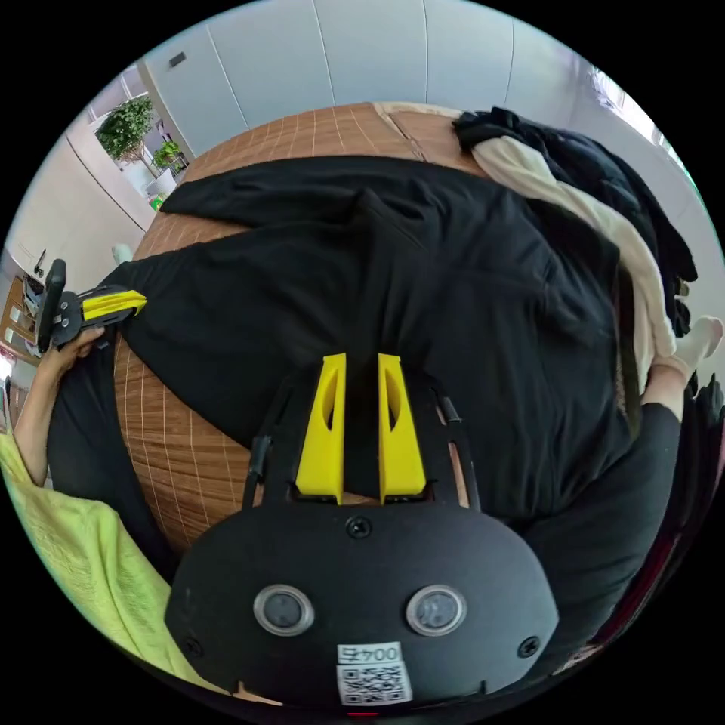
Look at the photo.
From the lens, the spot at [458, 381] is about 162 mm away.
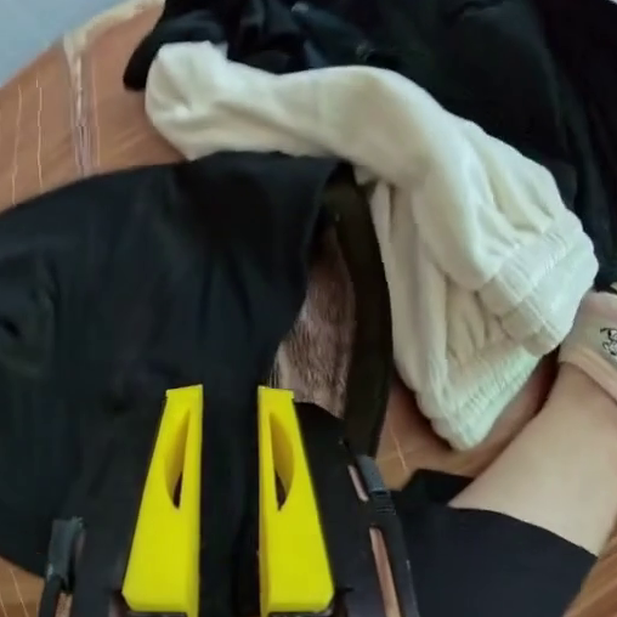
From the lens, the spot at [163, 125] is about 309 mm away.
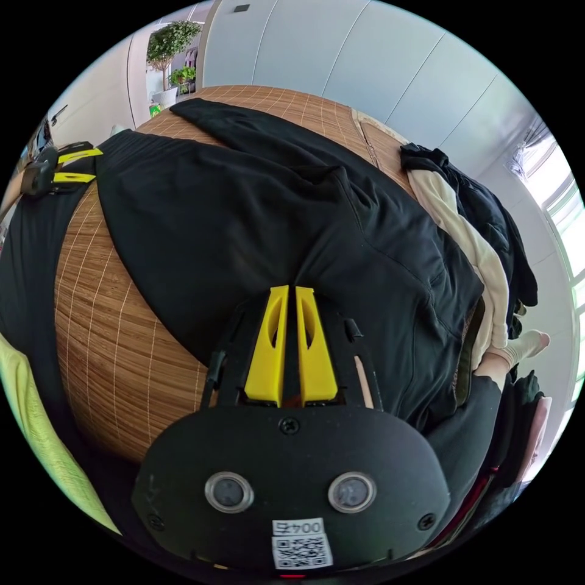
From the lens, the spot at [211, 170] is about 181 mm away.
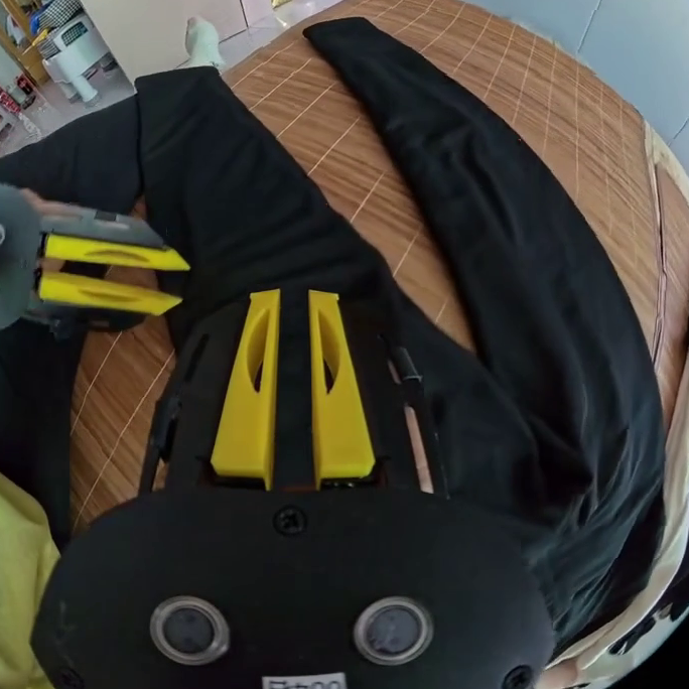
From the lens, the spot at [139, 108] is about 208 mm away.
